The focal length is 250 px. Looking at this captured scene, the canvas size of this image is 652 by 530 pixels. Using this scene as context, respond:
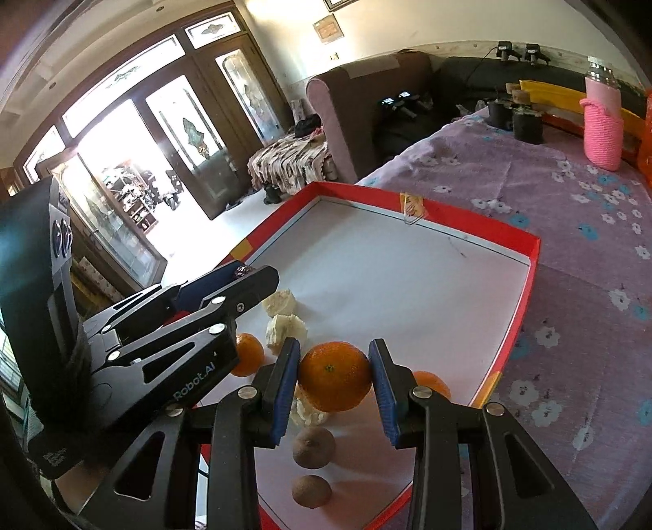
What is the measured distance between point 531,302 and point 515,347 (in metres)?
0.041

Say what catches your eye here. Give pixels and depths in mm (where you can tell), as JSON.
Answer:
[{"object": "tray", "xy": [525, 285]}, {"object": "orange tangerine", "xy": [334, 376], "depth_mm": 102}]

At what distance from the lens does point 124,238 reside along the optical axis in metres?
1.893

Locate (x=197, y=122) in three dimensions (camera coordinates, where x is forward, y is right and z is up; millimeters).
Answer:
(2149, -1558, 1820)

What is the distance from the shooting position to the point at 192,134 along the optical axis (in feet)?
7.171

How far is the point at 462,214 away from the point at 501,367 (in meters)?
0.131

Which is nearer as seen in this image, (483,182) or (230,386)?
(230,386)

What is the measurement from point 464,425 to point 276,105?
11.635 ft

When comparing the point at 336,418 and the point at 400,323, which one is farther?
the point at 400,323

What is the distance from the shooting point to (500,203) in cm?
21.5

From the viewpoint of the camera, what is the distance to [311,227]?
276 millimetres

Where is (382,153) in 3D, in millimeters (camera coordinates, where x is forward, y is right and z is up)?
(1304, 290, 735)

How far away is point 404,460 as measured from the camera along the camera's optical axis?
0.108 m

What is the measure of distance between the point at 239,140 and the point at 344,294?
3.146m

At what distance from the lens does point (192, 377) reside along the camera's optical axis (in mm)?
74

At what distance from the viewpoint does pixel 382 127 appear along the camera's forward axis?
1.196 meters

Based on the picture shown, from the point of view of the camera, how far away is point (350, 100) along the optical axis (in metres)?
1.055

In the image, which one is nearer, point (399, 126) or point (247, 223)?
point (399, 126)
